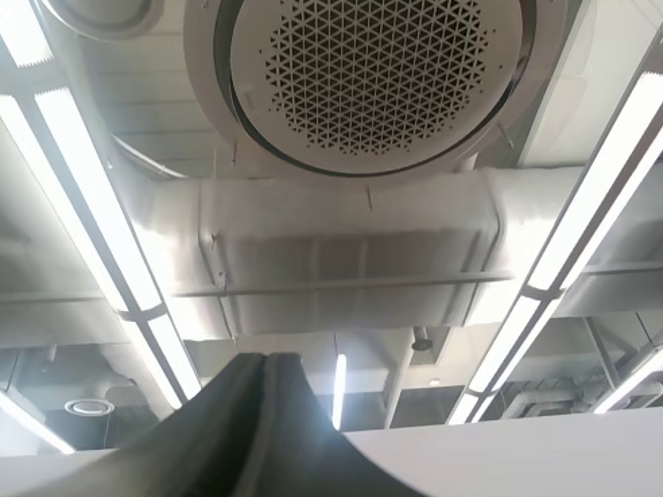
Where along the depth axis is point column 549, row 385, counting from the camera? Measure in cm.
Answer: approx. 479.3 centimetres
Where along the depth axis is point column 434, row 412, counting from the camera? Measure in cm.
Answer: approx. 506.7 centimetres
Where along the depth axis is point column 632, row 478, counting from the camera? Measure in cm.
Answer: approx. 67.9 centimetres
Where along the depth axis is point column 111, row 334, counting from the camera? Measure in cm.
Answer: approx. 298.4 centimetres
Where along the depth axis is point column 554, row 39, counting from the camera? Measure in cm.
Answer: approx. 148.3 centimetres
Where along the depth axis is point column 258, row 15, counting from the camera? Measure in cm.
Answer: approx. 131.5 centimetres
